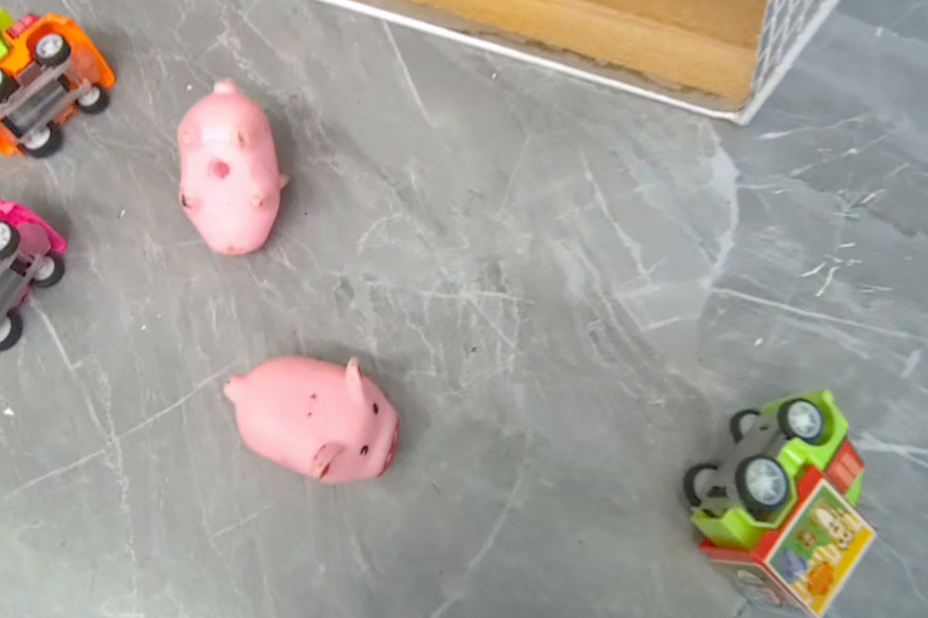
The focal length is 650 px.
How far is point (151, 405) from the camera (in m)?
0.206
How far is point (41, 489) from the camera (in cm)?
19.8
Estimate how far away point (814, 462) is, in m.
0.173
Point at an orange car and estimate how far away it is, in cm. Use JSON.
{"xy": [36, 73], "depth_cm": 21.8}
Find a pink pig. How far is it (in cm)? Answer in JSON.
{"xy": [318, 418], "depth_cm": 18.0}
